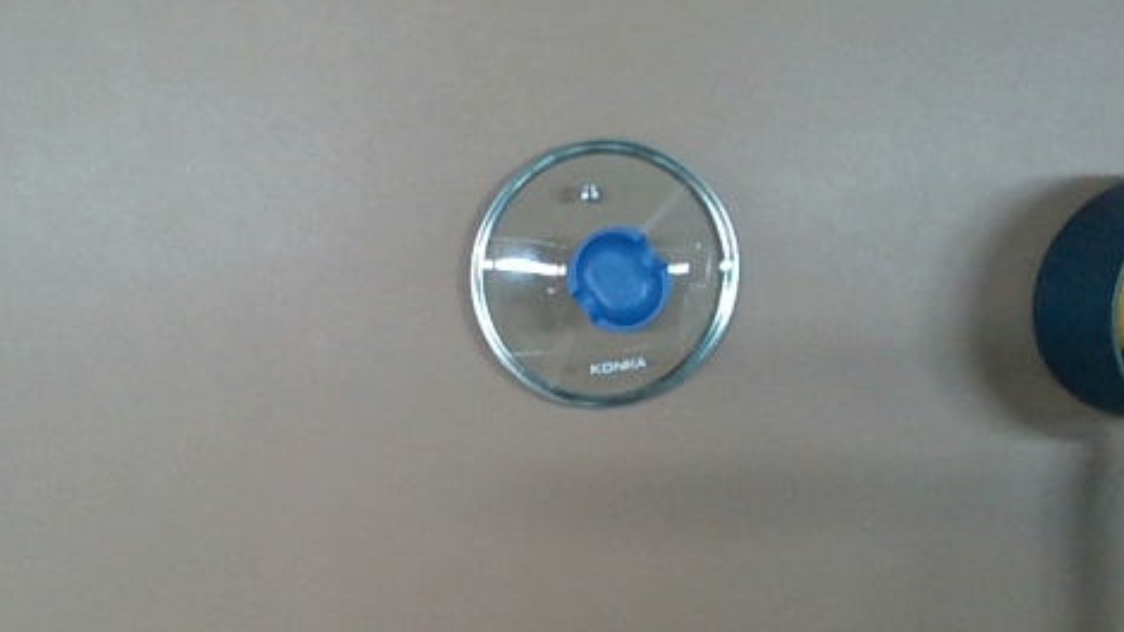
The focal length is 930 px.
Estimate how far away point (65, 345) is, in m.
0.610
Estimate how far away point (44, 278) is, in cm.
60.3
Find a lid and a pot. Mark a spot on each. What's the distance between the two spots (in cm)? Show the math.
Lid: pixel (603, 276), depth ≈ 55.7 cm
Pot: pixel (1120, 302), depth ≈ 58.0 cm
Offset in the image plane ≈ 33.1 cm
Depth offset = 58.0 - 55.7 = 2.3 cm
Distance = √(offset in the image plane² + depth offset²) = √(33.1² + 2.3²) = 33.2 cm
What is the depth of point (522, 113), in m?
0.591
